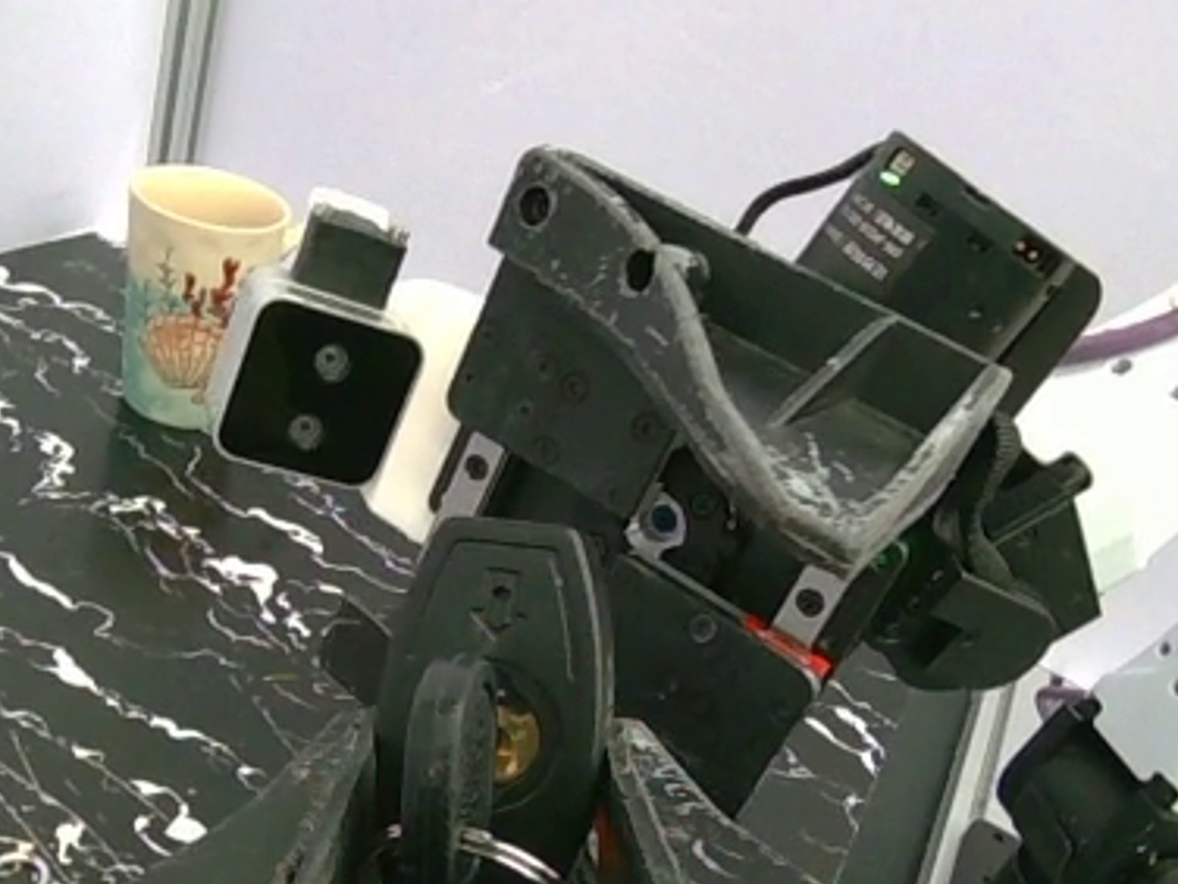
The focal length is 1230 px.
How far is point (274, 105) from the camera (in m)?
0.921
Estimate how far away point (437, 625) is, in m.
0.131
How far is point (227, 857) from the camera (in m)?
0.096
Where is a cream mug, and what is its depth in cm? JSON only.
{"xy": [208, 227], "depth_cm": 68.0}
